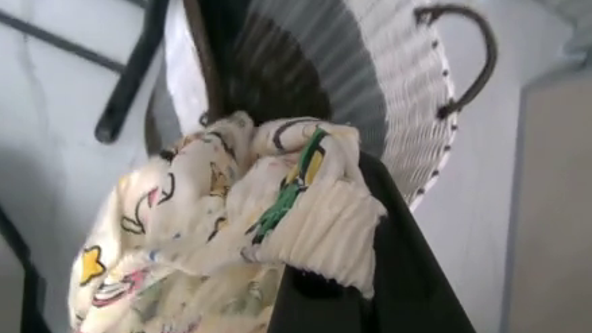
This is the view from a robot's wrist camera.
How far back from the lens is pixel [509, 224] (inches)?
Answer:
Somewhere near 45.7in.
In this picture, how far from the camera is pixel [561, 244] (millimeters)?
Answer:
The camera is 1019mm from pixel [561, 244].
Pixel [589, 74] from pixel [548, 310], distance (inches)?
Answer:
It comes to 24.0in.
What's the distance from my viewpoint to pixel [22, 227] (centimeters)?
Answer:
Roughly 73.5cm from the viewpoint.
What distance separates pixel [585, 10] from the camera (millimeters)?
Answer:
It's roughly 1322mm from the lens.
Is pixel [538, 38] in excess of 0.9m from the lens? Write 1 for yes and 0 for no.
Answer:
1
